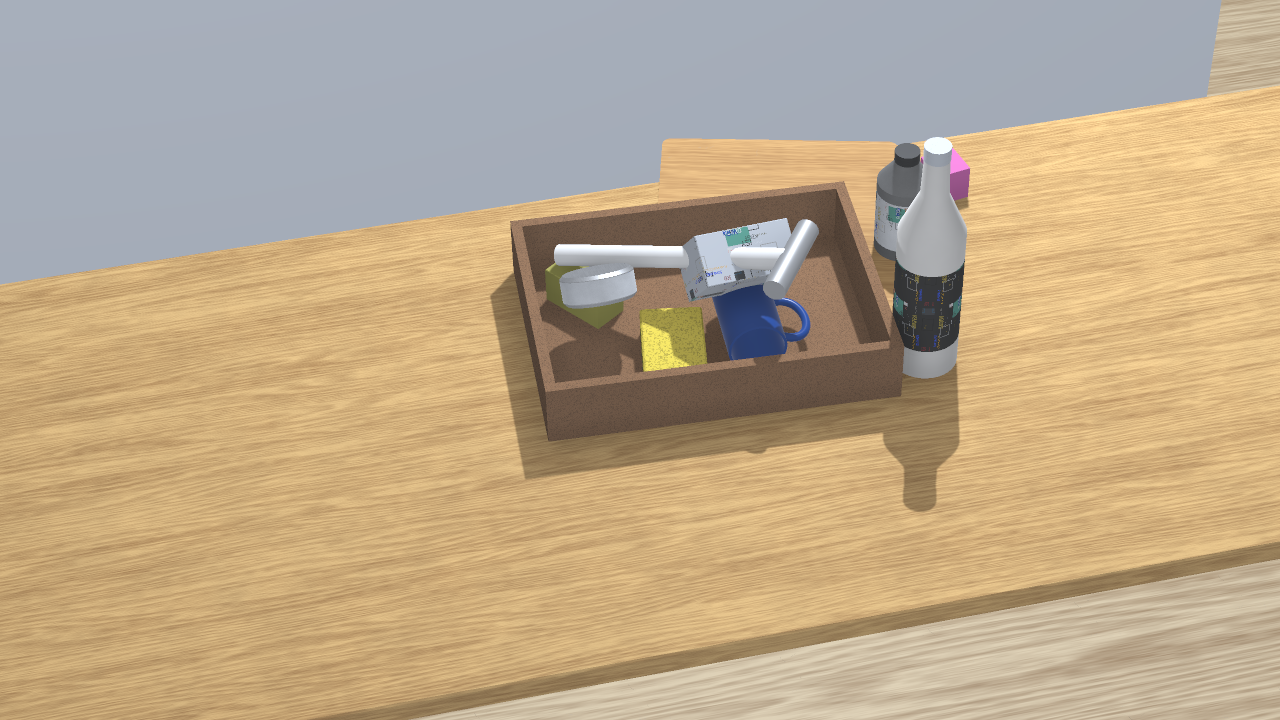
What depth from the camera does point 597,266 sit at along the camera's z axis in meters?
2.985

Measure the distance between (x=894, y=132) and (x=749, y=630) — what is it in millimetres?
1245

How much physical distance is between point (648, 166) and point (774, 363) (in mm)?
868

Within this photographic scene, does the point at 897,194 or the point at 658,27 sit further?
the point at 658,27

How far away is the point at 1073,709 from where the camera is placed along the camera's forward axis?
12.455ft

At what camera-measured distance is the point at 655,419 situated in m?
2.898

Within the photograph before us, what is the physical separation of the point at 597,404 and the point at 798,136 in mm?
955

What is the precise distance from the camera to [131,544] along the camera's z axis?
2.792m

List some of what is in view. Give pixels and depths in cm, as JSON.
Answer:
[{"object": "bottle", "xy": [930, 269], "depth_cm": 285.1}, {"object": "can", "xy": [598, 285], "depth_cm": 291.7}]

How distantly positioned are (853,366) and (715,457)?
7.25 inches

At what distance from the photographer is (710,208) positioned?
3.086 meters

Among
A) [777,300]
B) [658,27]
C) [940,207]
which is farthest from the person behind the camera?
[658,27]

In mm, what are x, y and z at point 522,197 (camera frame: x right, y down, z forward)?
(-165, -228, 3670)

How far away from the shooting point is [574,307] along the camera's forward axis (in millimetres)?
2938

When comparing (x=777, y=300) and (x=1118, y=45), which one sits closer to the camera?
(x=777, y=300)

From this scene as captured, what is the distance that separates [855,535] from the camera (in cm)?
278.1

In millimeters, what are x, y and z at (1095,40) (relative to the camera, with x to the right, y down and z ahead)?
(647, -454, 3714)

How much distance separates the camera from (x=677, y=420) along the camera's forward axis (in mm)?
2905
